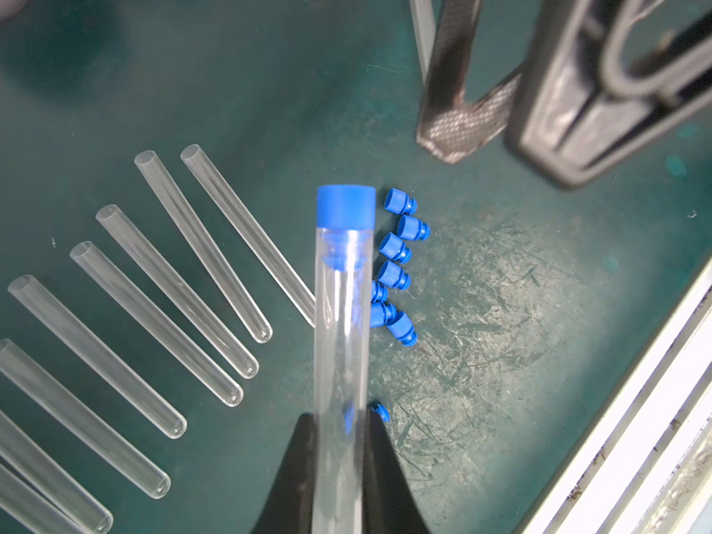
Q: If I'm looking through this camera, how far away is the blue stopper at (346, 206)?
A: 7.9 cm.
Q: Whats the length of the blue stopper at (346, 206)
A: 1.5 cm.
